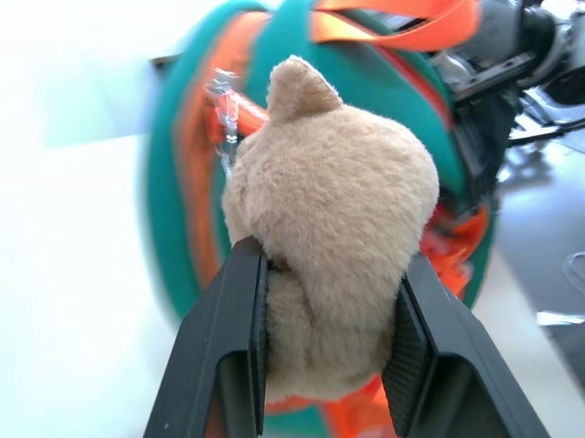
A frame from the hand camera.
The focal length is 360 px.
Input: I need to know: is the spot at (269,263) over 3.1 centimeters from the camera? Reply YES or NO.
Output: YES.
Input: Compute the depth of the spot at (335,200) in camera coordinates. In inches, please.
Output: The camera is 2.8 inches from the spot at (335,200).
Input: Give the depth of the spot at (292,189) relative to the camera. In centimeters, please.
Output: That's 7.6 centimeters.
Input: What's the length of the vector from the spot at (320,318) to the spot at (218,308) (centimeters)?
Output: Estimated: 2.0 centimeters.
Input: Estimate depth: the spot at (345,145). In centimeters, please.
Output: The spot at (345,145) sits about 7.7 centimeters away.
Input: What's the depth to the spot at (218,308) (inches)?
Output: Estimated at 2.6 inches.
